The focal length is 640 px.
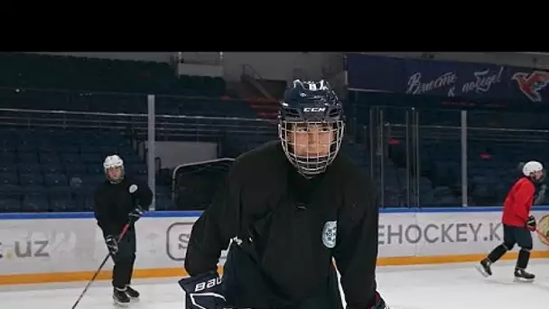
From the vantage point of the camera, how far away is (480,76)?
11.3 metres

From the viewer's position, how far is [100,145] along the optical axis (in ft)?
24.4

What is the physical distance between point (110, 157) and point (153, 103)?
4.16ft

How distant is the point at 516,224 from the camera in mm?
5465

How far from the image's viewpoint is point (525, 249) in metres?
5.46

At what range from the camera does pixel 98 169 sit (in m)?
7.17

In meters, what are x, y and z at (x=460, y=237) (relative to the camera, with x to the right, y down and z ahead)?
(1.86, 0.82, 6.38)

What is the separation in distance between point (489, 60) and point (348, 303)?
11081mm

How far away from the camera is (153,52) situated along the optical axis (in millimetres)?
10109

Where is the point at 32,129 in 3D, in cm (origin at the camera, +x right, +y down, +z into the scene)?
(-260, -27, 689)

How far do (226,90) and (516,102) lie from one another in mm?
5199

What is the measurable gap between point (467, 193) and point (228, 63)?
5.47 meters

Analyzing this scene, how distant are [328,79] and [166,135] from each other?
4.69 meters

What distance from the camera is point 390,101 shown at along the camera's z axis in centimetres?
1074

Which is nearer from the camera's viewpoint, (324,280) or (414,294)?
(324,280)

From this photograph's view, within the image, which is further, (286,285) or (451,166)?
(451,166)

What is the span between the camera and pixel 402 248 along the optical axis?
20.1 feet

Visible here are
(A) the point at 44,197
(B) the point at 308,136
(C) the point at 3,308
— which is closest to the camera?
(B) the point at 308,136

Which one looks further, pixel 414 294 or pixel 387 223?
pixel 387 223

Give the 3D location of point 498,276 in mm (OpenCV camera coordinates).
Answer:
(1953, 1065, 5570)

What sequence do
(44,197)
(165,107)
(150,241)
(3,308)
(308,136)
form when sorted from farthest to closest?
(165,107) > (44,197) > (150,241) > (3,308) > (308,136)

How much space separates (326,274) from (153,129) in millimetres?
4589

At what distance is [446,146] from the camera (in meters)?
8.70
